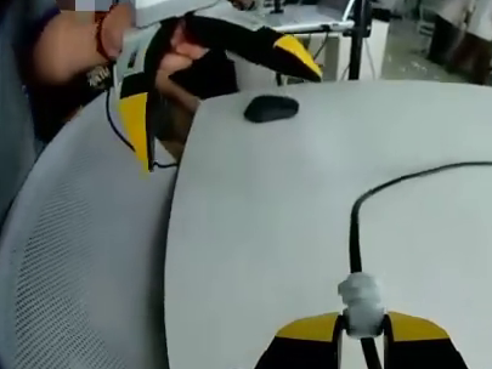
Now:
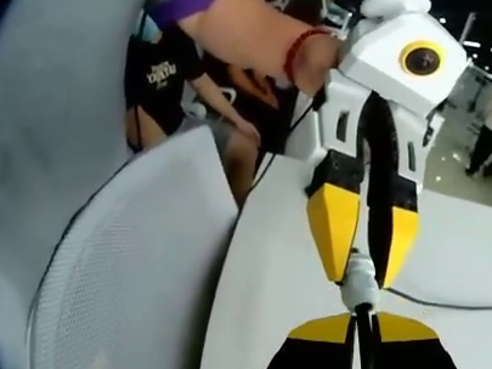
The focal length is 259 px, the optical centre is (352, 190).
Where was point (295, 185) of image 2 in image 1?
[236, 116]
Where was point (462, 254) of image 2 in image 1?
[441, 129]
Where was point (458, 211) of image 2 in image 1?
[424, 92]
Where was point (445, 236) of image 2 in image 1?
[416, 115]
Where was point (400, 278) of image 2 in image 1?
[375, 167]
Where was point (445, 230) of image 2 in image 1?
[414, 110]
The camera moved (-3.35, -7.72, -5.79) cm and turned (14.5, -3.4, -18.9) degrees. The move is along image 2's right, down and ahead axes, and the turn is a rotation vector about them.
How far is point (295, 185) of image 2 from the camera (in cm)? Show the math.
Same point in image 1: (236, 116)
Lens distortion: too large to triangulate
Estimated depth ~ 54.4 cm
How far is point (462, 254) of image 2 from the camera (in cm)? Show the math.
Same point in image 1: (441, 129)
Lens distortion: too large to triangulate
Estimated depth ~ 53.0 cm
